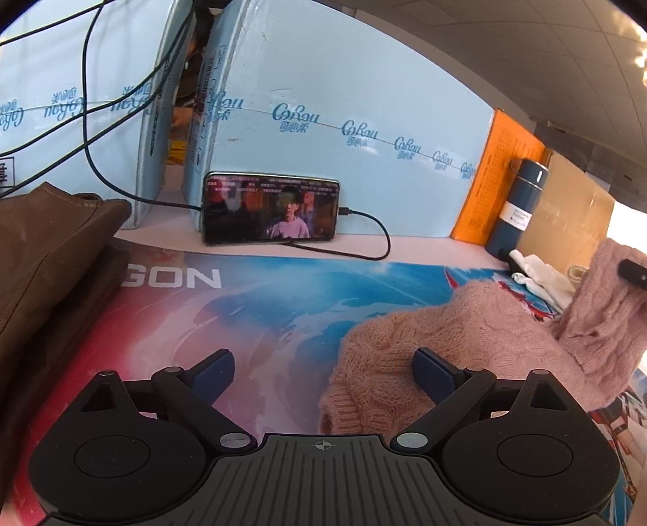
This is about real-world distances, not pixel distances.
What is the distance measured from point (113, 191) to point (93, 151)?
48 mm

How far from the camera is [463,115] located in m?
0.40

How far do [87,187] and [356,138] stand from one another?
0.986 ft

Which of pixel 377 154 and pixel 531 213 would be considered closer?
pixel 377 154

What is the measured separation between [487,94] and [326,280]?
5.46 m

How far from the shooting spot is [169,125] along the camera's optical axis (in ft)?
1.10

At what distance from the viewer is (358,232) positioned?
0.41 meters

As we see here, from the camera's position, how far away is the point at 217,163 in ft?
0.88

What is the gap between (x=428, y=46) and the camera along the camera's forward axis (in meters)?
3.24

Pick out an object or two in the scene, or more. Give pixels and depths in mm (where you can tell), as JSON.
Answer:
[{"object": "printed desk mat", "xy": [242, 307], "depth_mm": 217}, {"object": "brown leather garment", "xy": [44, 259]}, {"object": "pink knitted sweater", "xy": [452, 344]}, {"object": "phone", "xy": [270, 212], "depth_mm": 309}]

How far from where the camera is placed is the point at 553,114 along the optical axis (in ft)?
11.48

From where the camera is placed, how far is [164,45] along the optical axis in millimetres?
185

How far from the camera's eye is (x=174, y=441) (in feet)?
0.18

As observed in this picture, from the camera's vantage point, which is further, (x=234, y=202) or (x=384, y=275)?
(x=384, y=275)

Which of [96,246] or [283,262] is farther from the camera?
[283,262]

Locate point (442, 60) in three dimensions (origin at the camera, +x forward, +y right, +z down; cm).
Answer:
(340.7, 176.9, -326.0)

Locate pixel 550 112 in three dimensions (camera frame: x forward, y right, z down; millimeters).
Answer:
(3481, 3854, -2837)

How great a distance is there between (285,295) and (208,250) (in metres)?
0.10
